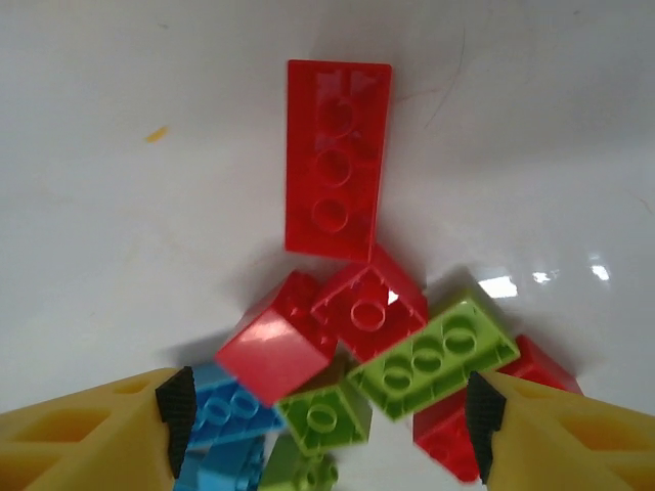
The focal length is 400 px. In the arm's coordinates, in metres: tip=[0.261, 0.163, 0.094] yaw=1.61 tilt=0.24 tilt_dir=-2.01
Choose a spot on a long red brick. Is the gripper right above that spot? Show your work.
Long red brick: at (339, 159)
Spot straight below the gripper: (364, 283)
Offset right in the picture: about -0.009 m
Offset up in the picture: about 0.045 m
Picture right, in the arm's axes = (cos(yaw), sin(yaw)) = (cos(1.61), sin(1.61)) = (-0.039, 0.999)
Picture up, in the arm's axes = (-sin(yaw), cos(yaw)) = (-0.999, -0.039)
Move = offset right * picture right + offset up * picture up = -0.009 * (-0.039, 0.999) + 0.045 * (-0.999, -0.039) = (-0.045, -0.011) m
Target = tip + move = (0.261, 0.163) + (-0.045, -0.011) = (0.216, 0.152) m
Distance to move = sqrt((-0.045)^2 + (-0.011)^2) = 0.046 m
Lined up (within 0.02 m)? 0.046 >= 0.02, so no
